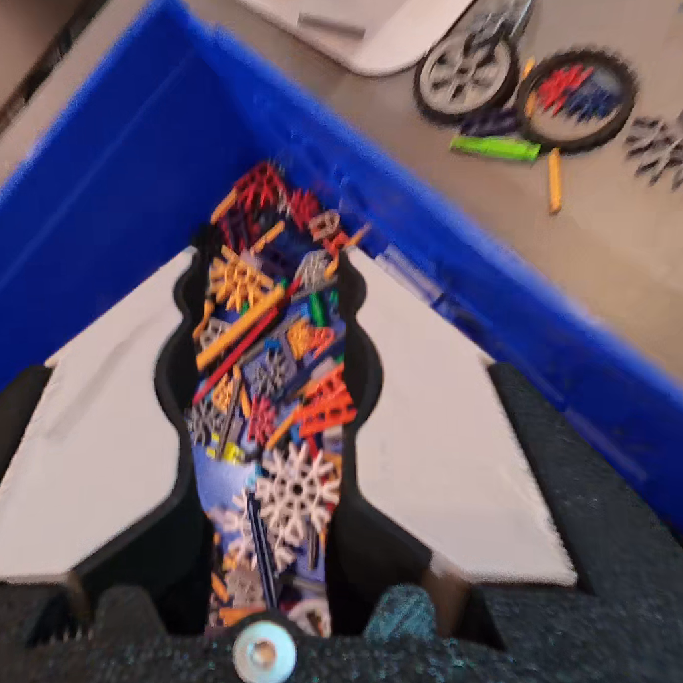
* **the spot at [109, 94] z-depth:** 19.8 cm
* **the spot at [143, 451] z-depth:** 7.5 cm
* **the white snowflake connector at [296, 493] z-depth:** 24.0 cm
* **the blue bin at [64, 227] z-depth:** 22.5 cm
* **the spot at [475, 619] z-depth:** 6.6 cm
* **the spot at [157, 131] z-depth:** 22.4 cm
